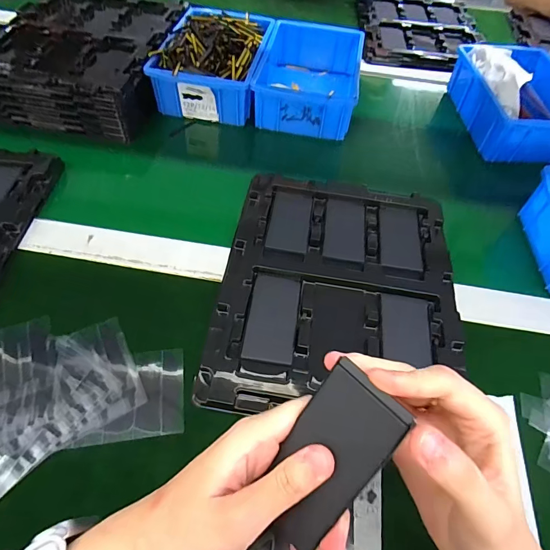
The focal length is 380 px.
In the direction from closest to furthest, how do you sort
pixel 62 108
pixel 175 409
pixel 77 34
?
pixel 175 409, pixel 62 108, pixel 77 34

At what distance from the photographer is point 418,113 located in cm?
98.9

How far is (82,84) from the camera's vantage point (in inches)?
18.03

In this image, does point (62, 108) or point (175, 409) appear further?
point (62, 108)

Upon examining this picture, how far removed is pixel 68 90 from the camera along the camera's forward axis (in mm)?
455

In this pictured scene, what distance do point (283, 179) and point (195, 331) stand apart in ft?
0.696

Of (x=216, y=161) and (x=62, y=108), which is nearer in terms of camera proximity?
(x=62, y=108)

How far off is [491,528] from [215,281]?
27.7 centimetres

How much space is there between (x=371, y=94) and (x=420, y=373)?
1.074 metres

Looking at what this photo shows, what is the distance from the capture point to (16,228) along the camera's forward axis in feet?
1.273

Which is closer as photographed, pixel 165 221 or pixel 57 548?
pixel 57 548

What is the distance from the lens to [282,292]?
36.0cm

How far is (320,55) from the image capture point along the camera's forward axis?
607 mm

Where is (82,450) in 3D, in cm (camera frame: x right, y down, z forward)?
(-14.2, 12.9, 27.8)

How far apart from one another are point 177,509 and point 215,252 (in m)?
0.250

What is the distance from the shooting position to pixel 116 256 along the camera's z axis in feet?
1.262

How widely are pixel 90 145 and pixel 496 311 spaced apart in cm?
55.0

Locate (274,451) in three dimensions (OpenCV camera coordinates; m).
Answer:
(0.000, 0.092, 0.197)

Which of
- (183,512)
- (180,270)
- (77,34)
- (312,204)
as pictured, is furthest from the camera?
(77,34)

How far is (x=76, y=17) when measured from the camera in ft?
1.865

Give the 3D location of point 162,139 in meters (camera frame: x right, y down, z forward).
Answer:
(-0.163, -0.196, 0.549)

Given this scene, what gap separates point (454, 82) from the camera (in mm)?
591

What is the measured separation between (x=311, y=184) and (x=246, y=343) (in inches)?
8.59
